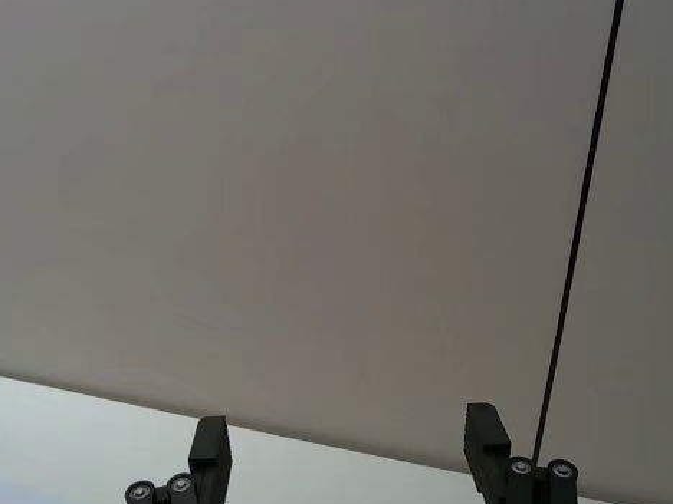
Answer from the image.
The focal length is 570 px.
distance camera to pixel [148, 352]	533 millimeters
depth to pixel [144, 96]	470 millimeters
depth at pixel [98, 411]	518 millimeters
pixel [144, 96] distance from pixel [87, 50]	63 millimeters
measured depth of pixel [430, 15]	397 millimeters
d(pixel [102, 488], pixel [430, 15])	425 millimeters
